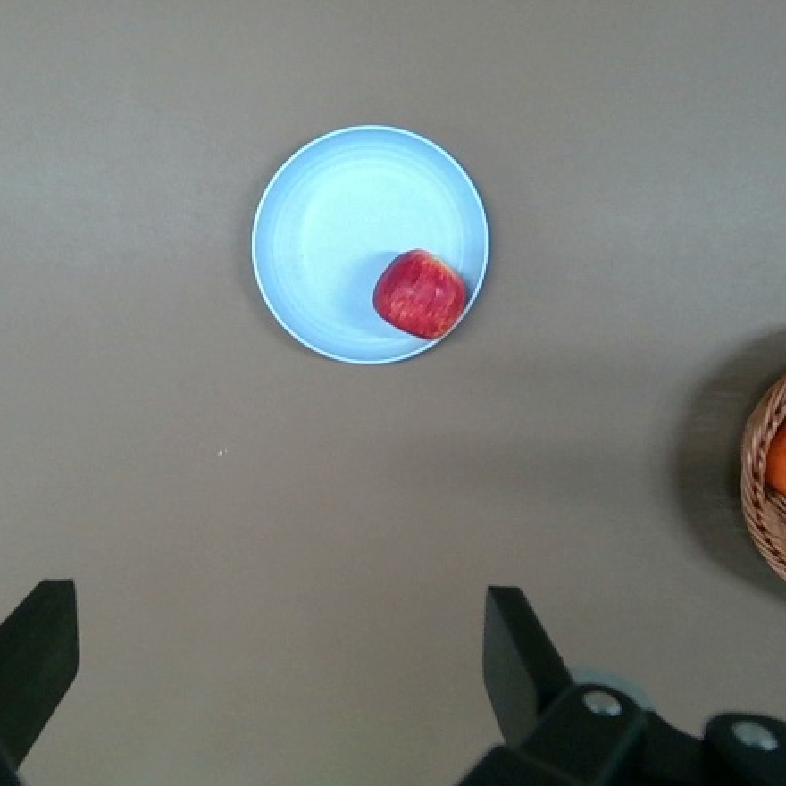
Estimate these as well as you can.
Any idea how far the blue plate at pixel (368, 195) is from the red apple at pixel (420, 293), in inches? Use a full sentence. From the blue plate at pixel (368, 195) to the red apple at pixel (420, 293) it is 4.0 in.
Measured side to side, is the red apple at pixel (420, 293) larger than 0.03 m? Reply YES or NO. YES.
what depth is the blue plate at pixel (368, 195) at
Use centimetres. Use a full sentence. The blue plate at pixel (368, 195) lies at roughly 59.4 cm from the camera.
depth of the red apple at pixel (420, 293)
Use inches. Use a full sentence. The distance from the camera to the red apple at pixel (420, 293) is 22.1 in.
